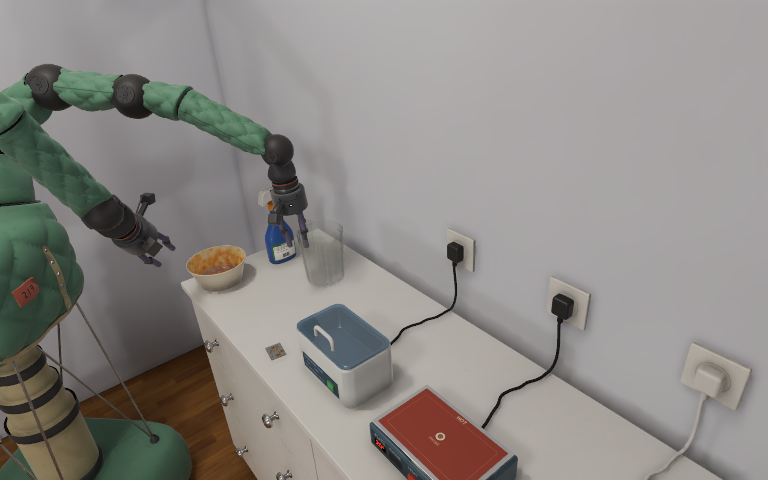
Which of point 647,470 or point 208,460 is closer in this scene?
point 647,470

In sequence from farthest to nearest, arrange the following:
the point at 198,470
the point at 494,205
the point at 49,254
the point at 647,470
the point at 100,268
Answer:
the point at 100,268 → the point at 198,470 → the point at 49,254 → the point at 494,205 → the point at 647,470

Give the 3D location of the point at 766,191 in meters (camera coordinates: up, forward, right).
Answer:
(0.062, 0.665, 0.490)

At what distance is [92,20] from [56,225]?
0.775 metres

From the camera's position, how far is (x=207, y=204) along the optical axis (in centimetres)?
209.6

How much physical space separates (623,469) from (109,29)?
185.0cm

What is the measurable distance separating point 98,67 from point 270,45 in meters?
0.605

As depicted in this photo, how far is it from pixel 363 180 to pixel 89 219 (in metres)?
0.667

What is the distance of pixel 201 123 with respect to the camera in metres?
1.178

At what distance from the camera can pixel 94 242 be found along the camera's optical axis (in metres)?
1.875

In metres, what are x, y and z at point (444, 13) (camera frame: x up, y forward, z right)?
(0.429, 0.983, 0.114)

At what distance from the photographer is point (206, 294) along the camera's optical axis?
1.371 m

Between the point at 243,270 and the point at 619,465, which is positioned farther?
the point at 243,270

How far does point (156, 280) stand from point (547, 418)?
5.435 feet

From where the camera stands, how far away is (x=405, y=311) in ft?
4.120

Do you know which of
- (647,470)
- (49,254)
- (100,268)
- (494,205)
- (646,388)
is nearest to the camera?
(647,470)

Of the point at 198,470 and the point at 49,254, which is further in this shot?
the point at 198,470

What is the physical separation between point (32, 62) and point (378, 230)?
118.1cm

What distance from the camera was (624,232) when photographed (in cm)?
84.5

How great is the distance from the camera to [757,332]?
735mm

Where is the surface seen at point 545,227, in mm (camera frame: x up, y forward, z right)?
(23, 971, 302)

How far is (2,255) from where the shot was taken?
109.5 centimetres

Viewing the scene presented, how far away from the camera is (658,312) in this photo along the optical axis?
2.779 ft
